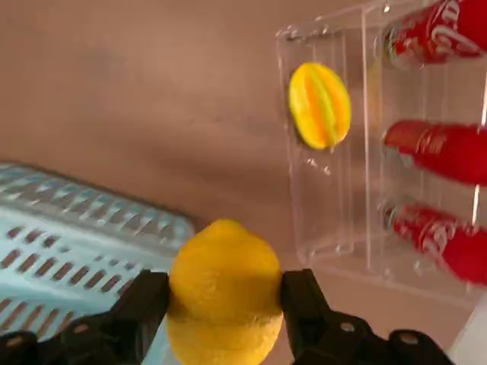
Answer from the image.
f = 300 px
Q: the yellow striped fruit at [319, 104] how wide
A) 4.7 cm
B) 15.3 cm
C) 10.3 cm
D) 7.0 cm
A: D
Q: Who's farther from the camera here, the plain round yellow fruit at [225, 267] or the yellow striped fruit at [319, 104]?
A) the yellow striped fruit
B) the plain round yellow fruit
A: A
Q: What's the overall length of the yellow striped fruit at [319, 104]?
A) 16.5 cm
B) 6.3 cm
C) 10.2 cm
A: C
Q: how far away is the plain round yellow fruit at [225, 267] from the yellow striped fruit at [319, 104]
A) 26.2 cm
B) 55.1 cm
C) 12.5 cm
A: A
